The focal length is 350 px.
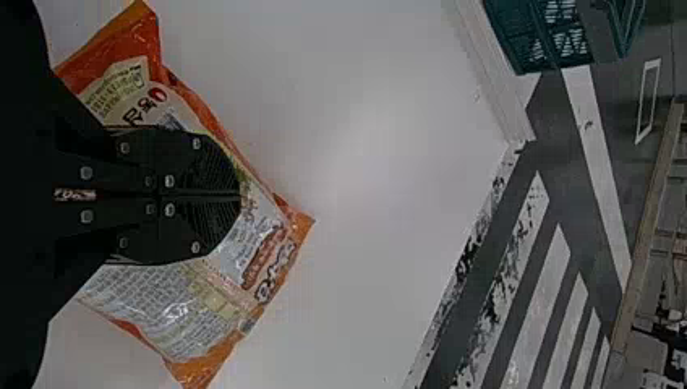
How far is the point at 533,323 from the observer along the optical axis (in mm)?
2894

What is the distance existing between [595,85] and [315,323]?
13.221 ft

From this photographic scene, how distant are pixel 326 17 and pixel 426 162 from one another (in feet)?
0.759

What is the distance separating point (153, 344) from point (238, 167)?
0.432 feet

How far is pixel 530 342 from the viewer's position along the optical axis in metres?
2.896

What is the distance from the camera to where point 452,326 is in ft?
6.691

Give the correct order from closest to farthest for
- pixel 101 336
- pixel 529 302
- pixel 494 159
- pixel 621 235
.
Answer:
pixel 101 336
pixel 494 159
pixel 529 302
pixel 621 235

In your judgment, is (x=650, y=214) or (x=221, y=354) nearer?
(x=221, y=354)

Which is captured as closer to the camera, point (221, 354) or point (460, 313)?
point (221, 354)

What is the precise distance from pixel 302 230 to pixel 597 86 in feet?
13.554

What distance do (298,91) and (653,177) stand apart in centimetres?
749.2

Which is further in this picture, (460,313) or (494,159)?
(460,313)

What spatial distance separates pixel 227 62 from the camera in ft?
0.955

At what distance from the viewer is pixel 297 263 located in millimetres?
357

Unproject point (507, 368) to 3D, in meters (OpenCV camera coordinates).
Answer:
(1.194, 1.322, 2.625)

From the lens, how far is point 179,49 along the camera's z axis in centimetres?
26.4

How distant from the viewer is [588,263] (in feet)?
12.571

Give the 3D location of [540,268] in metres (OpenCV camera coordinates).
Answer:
(1.567, 0.617, 2.868)

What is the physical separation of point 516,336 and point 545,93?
1851 millimetres

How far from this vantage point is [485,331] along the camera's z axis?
2.322 m

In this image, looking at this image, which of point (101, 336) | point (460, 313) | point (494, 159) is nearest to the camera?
point (101, 336)

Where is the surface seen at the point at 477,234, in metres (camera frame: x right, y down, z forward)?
(0.774, 0.249, 2.124)

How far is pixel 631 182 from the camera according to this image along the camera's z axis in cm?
486.2
